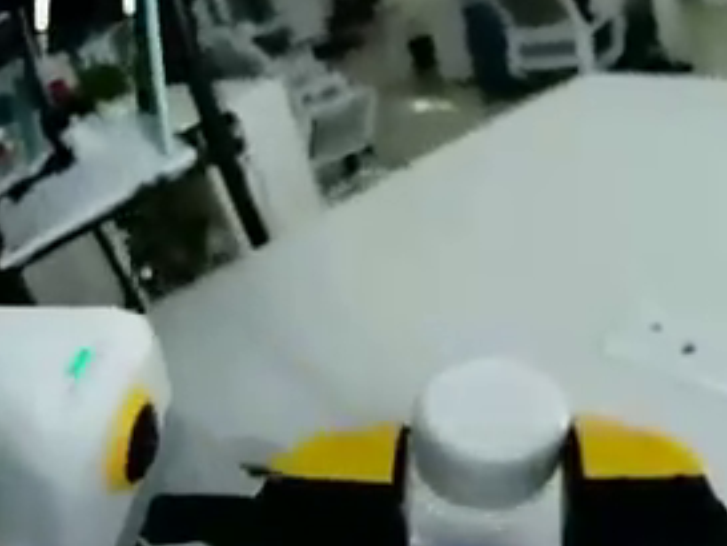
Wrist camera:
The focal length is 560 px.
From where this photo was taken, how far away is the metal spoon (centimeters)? No metal spoon in this image
From where this photo was taken, how far away is the surface at (38, 336) (centimeters)? 11.5 cm
Check whether the white cap lies at a greater depth than the surface at (525, 347). (Y/N) N
